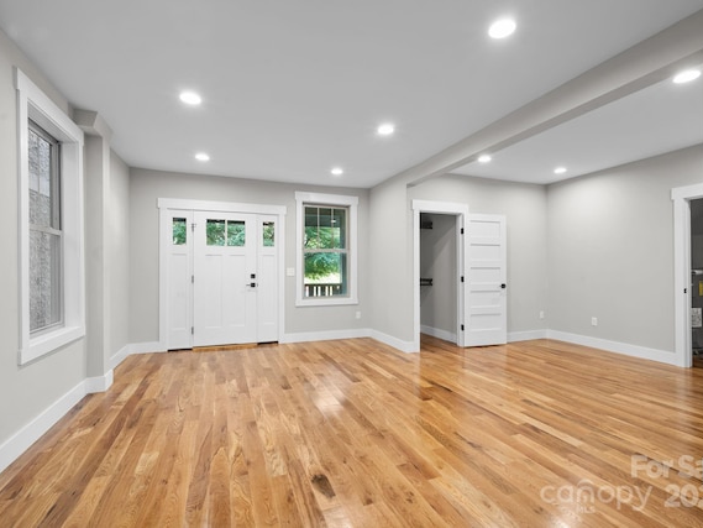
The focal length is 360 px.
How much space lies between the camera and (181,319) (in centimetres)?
535

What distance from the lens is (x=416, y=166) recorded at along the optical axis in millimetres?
4855

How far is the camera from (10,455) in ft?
7.46

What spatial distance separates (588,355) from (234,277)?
5223mm

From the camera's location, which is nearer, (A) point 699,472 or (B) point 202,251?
(A) point 699,472

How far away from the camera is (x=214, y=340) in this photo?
18.1 ft

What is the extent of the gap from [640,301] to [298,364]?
464 cm

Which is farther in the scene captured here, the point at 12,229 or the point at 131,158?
the point at 131,158

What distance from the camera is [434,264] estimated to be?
6514mm

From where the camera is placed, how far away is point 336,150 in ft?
14.1

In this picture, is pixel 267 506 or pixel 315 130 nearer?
pixel 267 506

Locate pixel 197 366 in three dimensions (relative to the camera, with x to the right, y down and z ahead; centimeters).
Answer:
(-188, 125, 447)

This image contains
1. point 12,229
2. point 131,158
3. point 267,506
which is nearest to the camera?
point 267,506

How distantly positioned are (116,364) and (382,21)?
4.66m

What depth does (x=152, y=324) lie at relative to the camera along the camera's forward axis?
17.1 ft

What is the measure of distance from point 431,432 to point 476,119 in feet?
9.04

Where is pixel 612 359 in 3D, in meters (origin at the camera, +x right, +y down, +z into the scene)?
(3.44, 1.25, 4.62)

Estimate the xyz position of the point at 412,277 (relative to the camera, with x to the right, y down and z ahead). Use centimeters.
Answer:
(89, 20, 518)

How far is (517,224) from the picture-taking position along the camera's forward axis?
597 cm

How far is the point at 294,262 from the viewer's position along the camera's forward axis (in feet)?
19.4

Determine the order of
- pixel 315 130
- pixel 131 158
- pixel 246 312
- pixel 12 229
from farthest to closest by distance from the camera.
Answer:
1. pixel 246 312
2. pixel 131 158
3. pixel 315 130
4. pixel 12 229

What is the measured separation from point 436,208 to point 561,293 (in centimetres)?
261

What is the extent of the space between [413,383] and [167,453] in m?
2.27
